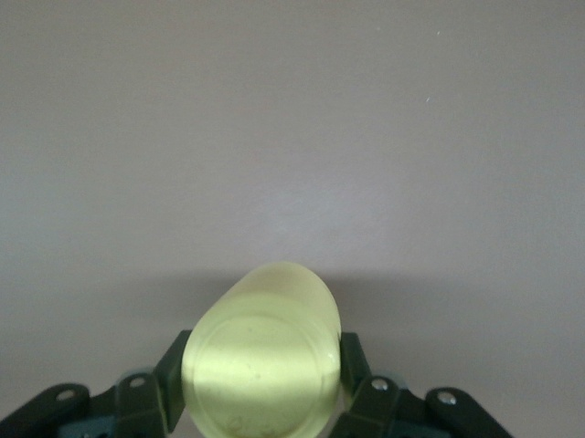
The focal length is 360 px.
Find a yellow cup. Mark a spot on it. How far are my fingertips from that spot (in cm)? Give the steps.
Where the fingertips would meet: pixel (271, 348), depth ≈ 16.4 cm
Yellow cup: pixel (260, 370), depth ≈ 11.7 cm
Ahead = object depth − fingertip depth = 11.7 − 16.4 = -4.7 cm
Right of the fingertips ≈ 0.0 cm
Down from the fingertips ≈ -1.0 cm
Straight-line distance = √(ahead² + right² + down²) = √((-4.7)² + 0.0² + (-1.0)²) = 4.8 cm
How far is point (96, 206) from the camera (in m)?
0.263
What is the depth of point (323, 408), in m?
0.118
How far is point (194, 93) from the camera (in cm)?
26.8
